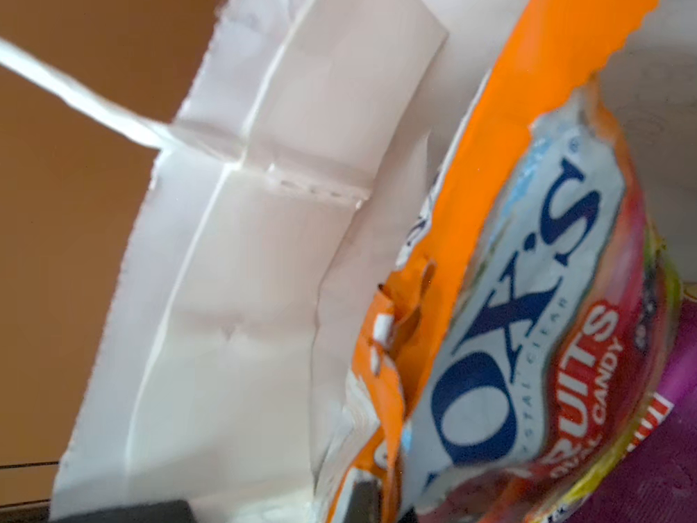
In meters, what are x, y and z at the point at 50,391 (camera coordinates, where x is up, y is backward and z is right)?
(-0.108, -0.443, -0.264)

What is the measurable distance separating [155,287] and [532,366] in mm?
82

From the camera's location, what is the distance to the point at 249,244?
102mm

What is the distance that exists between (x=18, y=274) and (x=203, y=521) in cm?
38.5

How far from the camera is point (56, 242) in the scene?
411 millimetres

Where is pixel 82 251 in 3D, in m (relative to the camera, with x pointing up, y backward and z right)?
(0.010, -0.426, -0.230)

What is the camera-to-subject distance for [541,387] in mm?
109

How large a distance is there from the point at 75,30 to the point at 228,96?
37.1cm

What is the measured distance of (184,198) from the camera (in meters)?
0.091

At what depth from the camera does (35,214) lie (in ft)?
1.296

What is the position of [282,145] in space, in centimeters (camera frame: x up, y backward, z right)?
(2.3, -9.7, -1.3)

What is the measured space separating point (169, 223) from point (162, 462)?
1.73 inches

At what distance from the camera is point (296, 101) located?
94mm

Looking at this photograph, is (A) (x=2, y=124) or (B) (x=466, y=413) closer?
(B) (x=466, y=413)

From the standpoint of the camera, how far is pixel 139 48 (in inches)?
16.04

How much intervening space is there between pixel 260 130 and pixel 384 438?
5.9 centimetres

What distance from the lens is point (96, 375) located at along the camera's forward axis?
0.292 feet

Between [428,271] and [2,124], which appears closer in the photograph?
[428,271]

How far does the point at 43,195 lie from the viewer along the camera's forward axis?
0.394 meters
